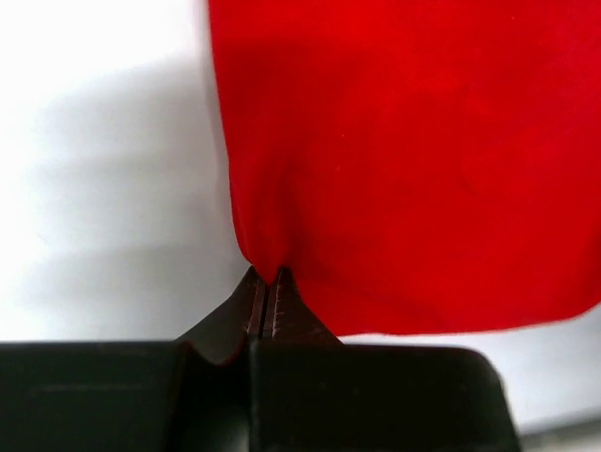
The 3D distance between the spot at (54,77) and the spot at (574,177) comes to 0.189 m.
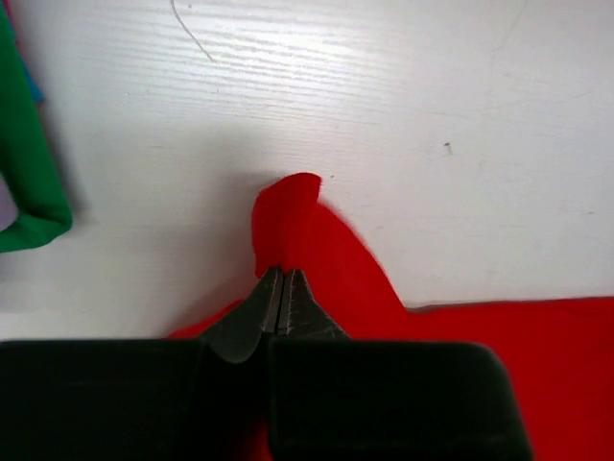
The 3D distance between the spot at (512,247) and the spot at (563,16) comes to 0.168 m.
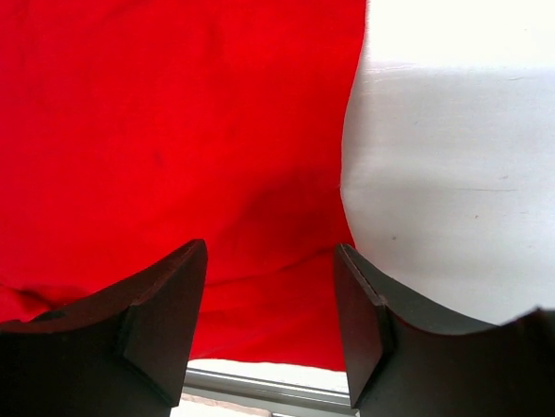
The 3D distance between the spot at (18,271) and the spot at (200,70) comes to 0.228 m.
